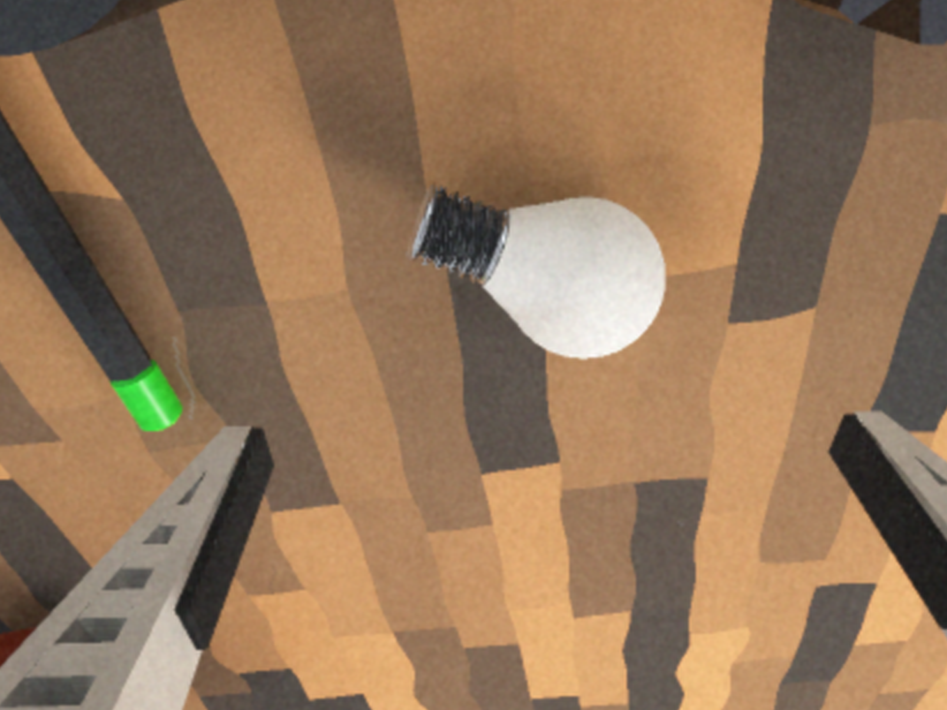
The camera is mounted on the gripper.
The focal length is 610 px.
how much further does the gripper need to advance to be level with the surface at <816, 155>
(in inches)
That'd be 1 inch.
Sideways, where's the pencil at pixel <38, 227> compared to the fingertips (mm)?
Maybe 78 millimetres to the left.
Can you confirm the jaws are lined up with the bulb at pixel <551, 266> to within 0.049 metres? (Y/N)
Y.
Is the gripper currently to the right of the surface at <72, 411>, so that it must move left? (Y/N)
Y.
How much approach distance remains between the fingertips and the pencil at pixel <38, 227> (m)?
About 0.02 metres.
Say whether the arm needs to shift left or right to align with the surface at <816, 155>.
Right.
